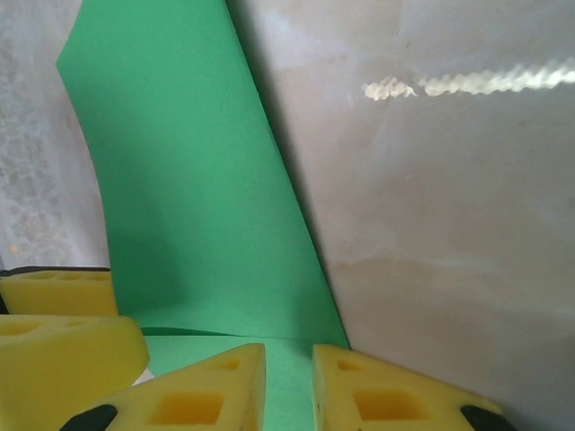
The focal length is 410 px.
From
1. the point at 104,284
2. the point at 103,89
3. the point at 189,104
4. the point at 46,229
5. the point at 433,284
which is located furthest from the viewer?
the point at 46,229

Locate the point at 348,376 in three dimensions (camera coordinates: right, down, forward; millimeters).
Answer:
(11, 29, 73)

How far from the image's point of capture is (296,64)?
0.073 meters

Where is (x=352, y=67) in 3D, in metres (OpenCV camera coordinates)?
(0.010, -0.024, 0.065)

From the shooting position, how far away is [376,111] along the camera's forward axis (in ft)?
0.209

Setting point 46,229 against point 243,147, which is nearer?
point 243,147

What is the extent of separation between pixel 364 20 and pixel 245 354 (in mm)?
65

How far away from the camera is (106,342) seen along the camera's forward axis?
0.099 metres

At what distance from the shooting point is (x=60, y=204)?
0.738 ft

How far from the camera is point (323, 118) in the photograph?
72 millimetres

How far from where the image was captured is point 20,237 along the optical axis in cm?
37.2

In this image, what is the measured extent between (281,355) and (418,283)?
4.3 centimetres

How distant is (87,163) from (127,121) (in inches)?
2.91

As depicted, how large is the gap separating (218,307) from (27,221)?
285 millimetres

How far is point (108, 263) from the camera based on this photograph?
0.625 ft

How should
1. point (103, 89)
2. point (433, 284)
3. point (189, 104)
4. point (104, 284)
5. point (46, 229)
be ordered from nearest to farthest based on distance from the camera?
point (433, 284) → point (189, 104) → point (103, 89) → point (104, 284) → point (46, 229)

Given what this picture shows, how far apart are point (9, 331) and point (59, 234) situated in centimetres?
17.2

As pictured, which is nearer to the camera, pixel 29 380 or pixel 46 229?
pixel 29 380

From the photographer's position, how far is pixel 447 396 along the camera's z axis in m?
0.066

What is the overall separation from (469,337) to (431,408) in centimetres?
1.3

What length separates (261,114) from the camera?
78 mm

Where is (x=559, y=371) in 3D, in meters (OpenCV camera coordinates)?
(0.037, 0.021, 0.055)

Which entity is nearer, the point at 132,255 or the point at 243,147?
the point at 243,147
